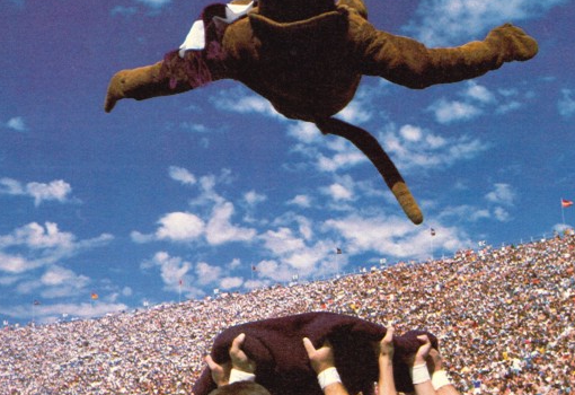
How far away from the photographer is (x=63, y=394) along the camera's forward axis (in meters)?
25.2

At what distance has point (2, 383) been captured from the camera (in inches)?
1175

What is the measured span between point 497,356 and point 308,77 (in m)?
15.3

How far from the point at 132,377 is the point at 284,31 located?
24.3 meters

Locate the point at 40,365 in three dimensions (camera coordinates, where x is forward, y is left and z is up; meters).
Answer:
(31.57, 12.38, -8.38)

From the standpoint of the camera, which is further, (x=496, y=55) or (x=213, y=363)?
(x=496, y=55)

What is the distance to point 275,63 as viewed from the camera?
281cm

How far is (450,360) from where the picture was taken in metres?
16.8

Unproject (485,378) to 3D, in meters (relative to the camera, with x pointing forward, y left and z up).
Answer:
(14.46, -4.62, -4.22)

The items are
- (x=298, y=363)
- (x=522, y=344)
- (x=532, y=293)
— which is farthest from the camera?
(x=532, y=293)

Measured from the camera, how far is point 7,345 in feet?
123

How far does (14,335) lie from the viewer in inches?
1563

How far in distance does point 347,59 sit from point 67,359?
105 ft

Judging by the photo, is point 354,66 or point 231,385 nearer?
point 231,385

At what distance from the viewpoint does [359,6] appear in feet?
10.3

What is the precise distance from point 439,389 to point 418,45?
1506 mm

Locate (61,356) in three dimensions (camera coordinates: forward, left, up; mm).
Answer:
(32391, 11609, -8141)

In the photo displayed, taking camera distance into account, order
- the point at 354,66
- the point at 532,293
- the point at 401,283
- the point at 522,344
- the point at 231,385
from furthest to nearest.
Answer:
the point at 401,283
the point at 532,293
the point at 522,344
the point at 354,66
the point at 231,385

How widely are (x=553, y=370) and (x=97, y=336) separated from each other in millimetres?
27198

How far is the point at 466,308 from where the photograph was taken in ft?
71.9

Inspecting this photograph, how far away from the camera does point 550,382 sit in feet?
41.5

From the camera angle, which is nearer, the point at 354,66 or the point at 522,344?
the point at 354,66

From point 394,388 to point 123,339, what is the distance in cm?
3292
